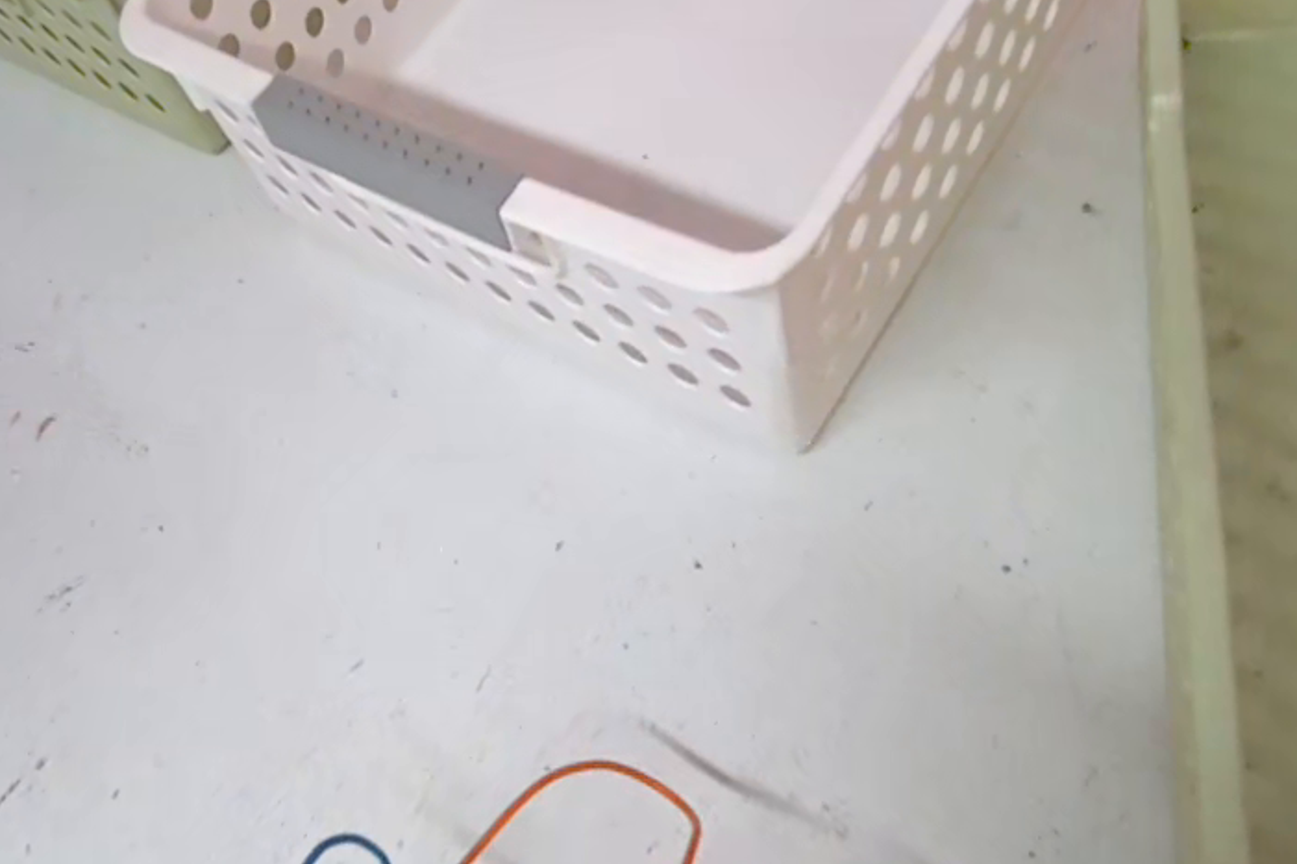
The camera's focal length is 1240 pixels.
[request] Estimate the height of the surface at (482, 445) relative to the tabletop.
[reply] 0.0 cm
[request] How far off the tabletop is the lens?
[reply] 27.2 cm
